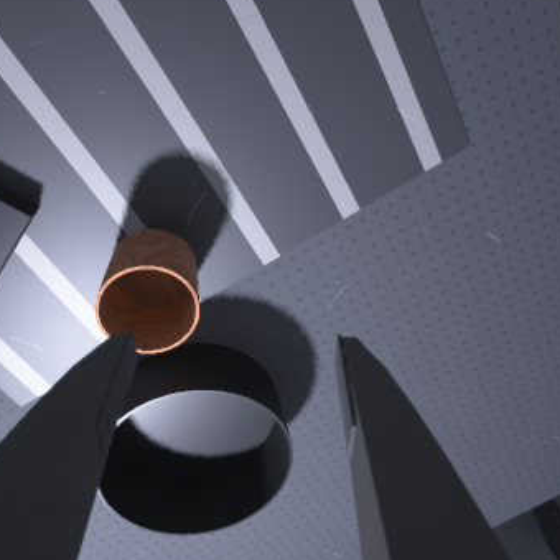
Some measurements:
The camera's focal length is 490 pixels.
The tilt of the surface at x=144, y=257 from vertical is 0°.
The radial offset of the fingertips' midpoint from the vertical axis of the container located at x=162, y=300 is 0.056 m.
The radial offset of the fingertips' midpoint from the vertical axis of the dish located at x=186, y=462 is 0.161 m.
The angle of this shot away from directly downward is 29°.
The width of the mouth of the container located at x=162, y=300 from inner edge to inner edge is 0.049 m.
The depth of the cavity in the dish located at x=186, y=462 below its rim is 0.046 m.
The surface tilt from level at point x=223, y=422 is 0°.
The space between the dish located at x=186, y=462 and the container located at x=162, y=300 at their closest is 0.032 m.
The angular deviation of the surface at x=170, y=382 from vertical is 0°.
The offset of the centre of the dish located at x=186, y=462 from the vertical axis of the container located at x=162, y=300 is 0.120 m.
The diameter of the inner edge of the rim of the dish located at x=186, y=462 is 0.119 m.
